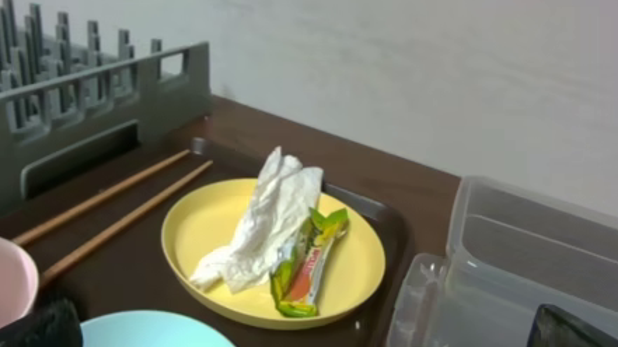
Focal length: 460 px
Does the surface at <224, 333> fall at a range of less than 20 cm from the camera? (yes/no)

no

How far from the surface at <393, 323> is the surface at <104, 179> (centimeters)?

30.0

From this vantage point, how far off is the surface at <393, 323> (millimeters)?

339

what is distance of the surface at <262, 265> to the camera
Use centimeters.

36.8

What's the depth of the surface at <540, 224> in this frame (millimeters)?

364

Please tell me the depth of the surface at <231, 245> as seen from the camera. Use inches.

13.8

